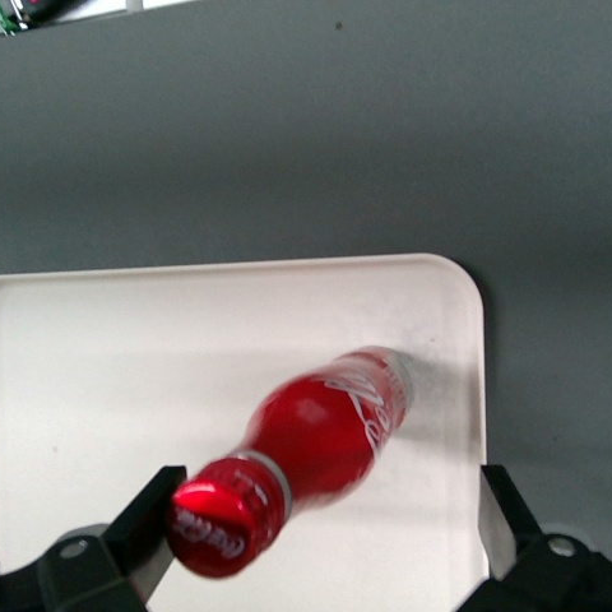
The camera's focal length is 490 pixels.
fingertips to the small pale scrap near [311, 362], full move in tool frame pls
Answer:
I can't see the small pale scrap here.
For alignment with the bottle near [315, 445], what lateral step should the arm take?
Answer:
Left 0.004 m.
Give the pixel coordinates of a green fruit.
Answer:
I don't see any green fruit in this image.
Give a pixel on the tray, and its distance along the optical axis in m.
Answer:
[97, 371], 0.349 m
